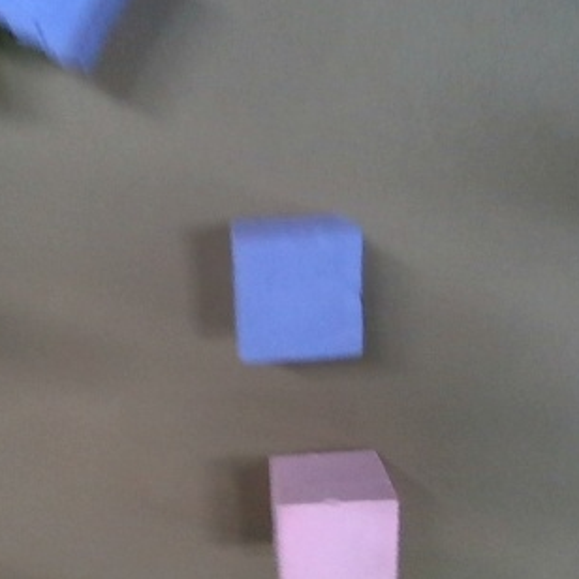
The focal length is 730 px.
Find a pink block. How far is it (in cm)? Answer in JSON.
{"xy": [333, 499], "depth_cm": 37.1}
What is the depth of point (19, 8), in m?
0.30
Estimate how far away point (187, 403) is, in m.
0.42
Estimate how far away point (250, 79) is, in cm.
36.0
